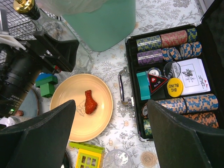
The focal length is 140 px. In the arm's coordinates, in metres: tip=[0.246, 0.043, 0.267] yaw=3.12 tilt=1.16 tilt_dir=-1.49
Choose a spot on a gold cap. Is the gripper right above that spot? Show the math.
Gold cap: pixel (24, 6)
Where the gripper would land: (132, 116)
Offset right in the image ~ -0.139 m
Offset up in the image ~ 0.156 m
Image right, in the arm's axes = (cos(yaw), sin(yaw)) = (cos(3.12), sin(3.12)) = (-1.000, 0.022)
Image up, in the arm's axes = (-sin(yaw), cos(yaw)) = (-0.022, -1.000)
Move = offset right * image right + offset up * image up = -0.139 * (-1.000, 0.022) + 0.156 * (-0.022, -1.000) = (0.136, -0.159) m
Goal = tip + move = (0.246, 0.043) + (0.136, -0.159) = (0.382, -0.116) m
Length of the move = sqrt(0.136**2 + (-0.159)**2) = 0.209 m
Lined up (within 0.02 m)? 0.209 >= 0.02, so no
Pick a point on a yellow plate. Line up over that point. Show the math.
Yellow plate: pixel (80, 106)
Where the gripper would land: (132, 116)
Offset right in the image ~ -0.156 m
Offset up in the image ~ 0.031 m
Image right, in the arm's axes = (cos(yaw), sin(yaw)) = (cos(3.12), sin(3.12)) = (-1.000, 0.022)
Image up, in the arm's axes = (-sin(yaw), cos(yaw)) = (-0.022, -1.000)
Move = offset right * image right + offset up * image up = -0.156 * (-1.000, 0.022) + 0.031 * (-0.022, -1.000) = (0.155, -0.034) m
Goal = tip + move = (0.246, 0.043) + (0.155, -0.034) = (0.401, 0.009) m
Length of the move = sqrt(0.155**2 + (-0.034)**2) = 0.159 m
Already lined up (within 0.02 m)? 0.159 >= 0.02, so no
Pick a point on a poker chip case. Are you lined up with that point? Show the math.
Poker chip case: pixel (175, 70)
Where the gripper would land: (132, 116)
Offset right in the image ~ 0.121 m
Offset up in the image ~ 0.120 m
Image right, in the arm's axes = (cos(yaw), sin(yaw)) = (cos(3.12), sin(3.12)) = (-1.000, 0.022)
Image up, in the arm's axes = (-sin(yaw), cos(yaw)) = (-0.022, -1.000)
Move = offset right * image right + offset up * image up = 0.121 * (-1.000, 0.022) + 0.120 * (-0.022, -1.000) = (-0.124, -0.117) m
Goal = tip + move = (0.246, 0.043) + (-0.124, -0.117) = (0.122, -0.074) m
Length of the move = sqrt((-0.124)**2 + (-0.117)**2) = 0.170 m
Lined up (within 0.02 m)? 0.170 >= 0.02, so no
